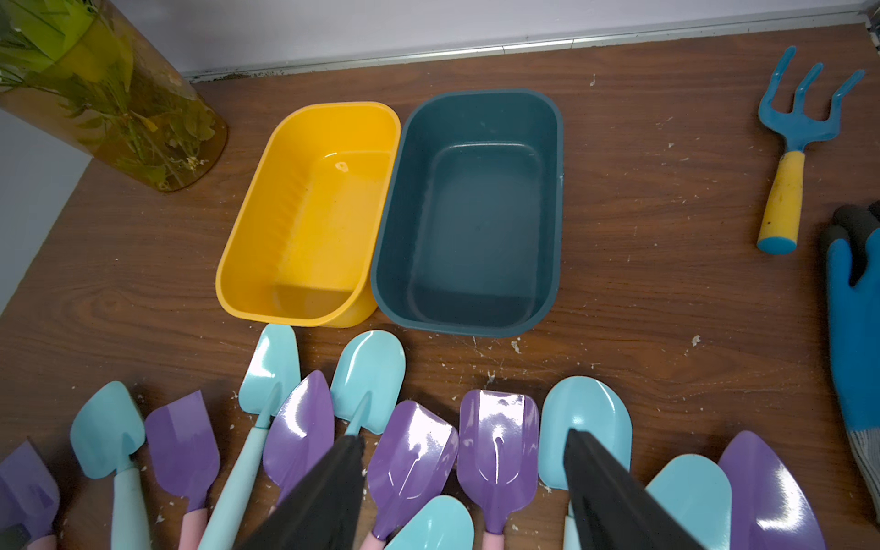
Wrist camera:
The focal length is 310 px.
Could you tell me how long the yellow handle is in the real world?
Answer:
Along its longest axis, the yellow handle measures 107 millimetres.
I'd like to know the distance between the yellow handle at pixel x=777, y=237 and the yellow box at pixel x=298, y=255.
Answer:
The actual distance between the yellow handle at pixel x=777, y=237 and the yellow box at pixel x=298, y=255 is close to 499 millimetres.
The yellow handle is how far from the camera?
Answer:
Seen from the camera, the yellow handle lies at a depth of 279 millimetres.
